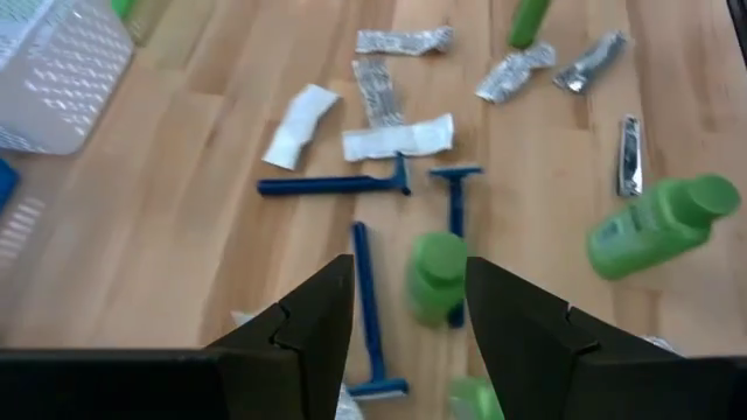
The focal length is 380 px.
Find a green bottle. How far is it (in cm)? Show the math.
Location: (660, 226)
Edges: (646, 191), (677, 254)
Span in pixels = √((677 − 646)² + (254 − 191)²) = 70 px
True span ≈ 3.7 cm
Distance from the camera = focal length × true span / span in pixels = 380 × 3.7 / 70 = 20.1 cm
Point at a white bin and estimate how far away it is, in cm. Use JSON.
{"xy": [65, 42], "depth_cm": 26.9}
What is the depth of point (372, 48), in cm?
34.4
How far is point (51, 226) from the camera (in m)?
0.28
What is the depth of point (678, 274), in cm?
25.9
